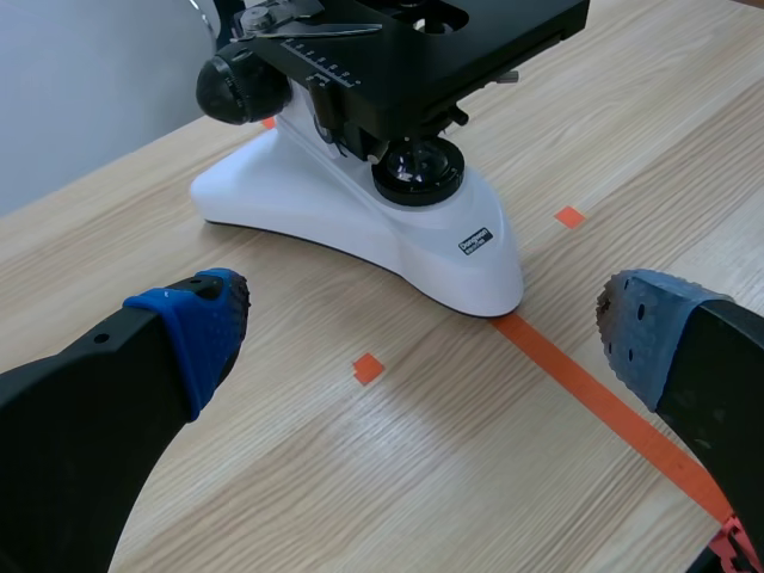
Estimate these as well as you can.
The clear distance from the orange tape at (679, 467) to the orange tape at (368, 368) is 0.086 meters.
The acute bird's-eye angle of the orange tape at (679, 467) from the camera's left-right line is 52°.
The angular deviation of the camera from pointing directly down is 37°.
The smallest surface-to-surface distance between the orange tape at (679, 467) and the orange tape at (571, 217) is 0.103 meters.
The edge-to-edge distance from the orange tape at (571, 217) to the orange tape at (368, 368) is 0.196 meters.
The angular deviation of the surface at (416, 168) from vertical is 70°.
